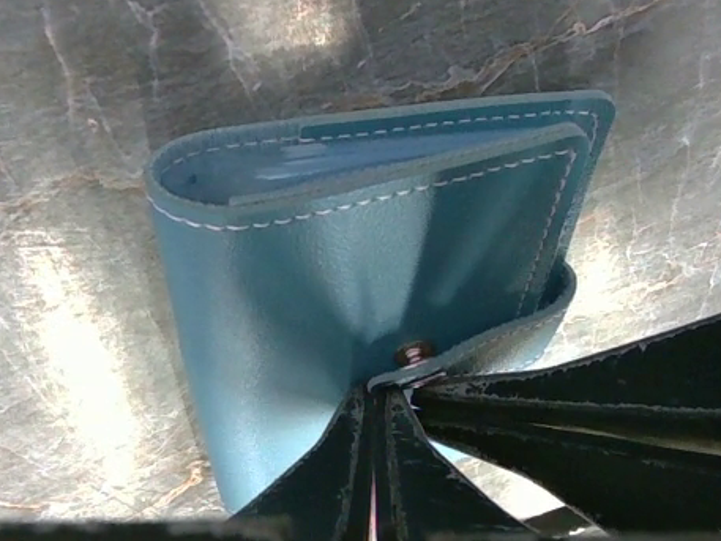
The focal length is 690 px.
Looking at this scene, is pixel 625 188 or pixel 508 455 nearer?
pixel 508 455

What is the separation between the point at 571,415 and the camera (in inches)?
4.21

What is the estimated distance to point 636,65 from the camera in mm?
125

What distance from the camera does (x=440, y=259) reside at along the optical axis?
122 mm

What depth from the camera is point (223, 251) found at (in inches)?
4.17

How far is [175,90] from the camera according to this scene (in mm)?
101

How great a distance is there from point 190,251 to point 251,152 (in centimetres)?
1.8

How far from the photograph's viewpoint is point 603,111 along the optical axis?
12.7cm

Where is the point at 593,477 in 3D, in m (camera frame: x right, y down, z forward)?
(0.035, 0.031, 0.098)

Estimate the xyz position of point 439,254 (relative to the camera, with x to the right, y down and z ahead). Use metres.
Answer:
(0.014, -0.003, 0.121)

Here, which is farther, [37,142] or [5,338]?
[5,338]

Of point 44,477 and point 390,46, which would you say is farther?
point 44,477

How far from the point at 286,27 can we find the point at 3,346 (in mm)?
76

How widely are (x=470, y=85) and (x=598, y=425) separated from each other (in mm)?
59

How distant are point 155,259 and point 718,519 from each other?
0.095 meters

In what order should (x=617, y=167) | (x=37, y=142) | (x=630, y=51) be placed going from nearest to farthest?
1. (x=37, y=142)
2. (x=630, y=51)
3. (x=617, y=167)

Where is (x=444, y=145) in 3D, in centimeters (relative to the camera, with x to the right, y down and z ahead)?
(1.4, -2.0, 11.3)

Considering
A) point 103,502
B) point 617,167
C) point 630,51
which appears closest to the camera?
point 630,51

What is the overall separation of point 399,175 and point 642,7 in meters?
0.052

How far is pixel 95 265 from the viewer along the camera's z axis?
11.8 centimetres

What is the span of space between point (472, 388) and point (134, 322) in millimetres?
65

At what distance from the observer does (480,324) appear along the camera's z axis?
0.461 feet

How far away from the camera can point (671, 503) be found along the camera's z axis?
0.283ft
